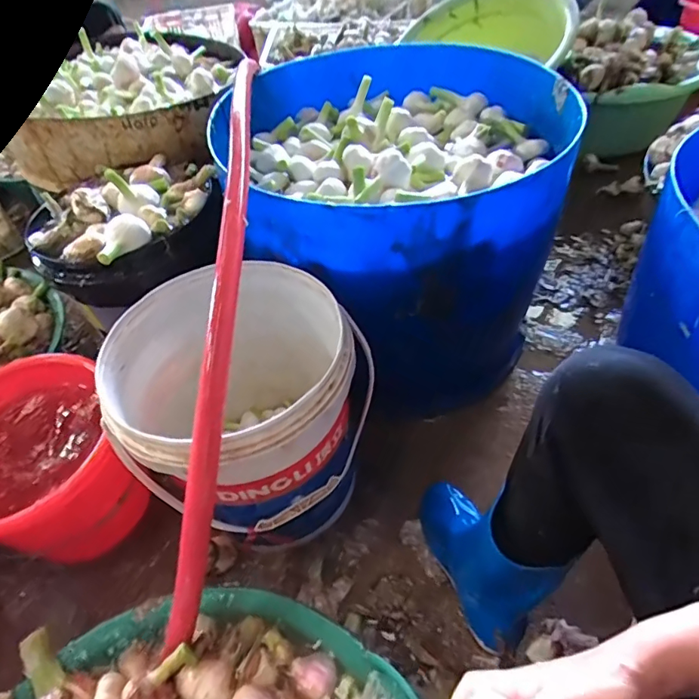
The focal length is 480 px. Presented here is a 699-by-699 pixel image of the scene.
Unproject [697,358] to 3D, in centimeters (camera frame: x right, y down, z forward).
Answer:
(36.1, 1.0, 50.4)

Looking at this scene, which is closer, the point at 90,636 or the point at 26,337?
the point at 90,636

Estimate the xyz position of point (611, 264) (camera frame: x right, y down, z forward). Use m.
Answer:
(0.631, -0.205, 1.169)

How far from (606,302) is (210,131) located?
0.882 m

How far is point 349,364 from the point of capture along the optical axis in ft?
1.902

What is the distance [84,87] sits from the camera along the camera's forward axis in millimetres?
1006

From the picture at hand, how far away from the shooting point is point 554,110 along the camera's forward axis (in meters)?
0.753

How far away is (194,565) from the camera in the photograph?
50.0 cm

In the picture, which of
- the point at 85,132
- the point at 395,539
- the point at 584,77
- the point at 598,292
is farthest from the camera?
the point at 584,77

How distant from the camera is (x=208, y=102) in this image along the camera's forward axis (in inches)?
35.69

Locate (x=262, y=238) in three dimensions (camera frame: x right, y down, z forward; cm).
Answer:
(-12.3, -15.5, 68.2)

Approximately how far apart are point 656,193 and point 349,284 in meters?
0.799

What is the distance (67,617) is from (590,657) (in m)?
0.782

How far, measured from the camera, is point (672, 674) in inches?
12.01

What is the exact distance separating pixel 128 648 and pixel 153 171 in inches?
27.50

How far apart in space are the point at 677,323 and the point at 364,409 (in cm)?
38.3

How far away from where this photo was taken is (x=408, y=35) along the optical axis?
1429mm

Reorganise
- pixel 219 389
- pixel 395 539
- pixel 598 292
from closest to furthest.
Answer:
1. pixel 219 389
2. pixel 395 539
3. pixel 598 292

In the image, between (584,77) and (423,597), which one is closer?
(423,597)

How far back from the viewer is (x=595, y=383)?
1.307 feet

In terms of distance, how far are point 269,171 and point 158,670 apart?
708mm

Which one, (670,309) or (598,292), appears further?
(598,292)

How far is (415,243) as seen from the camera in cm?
60.7
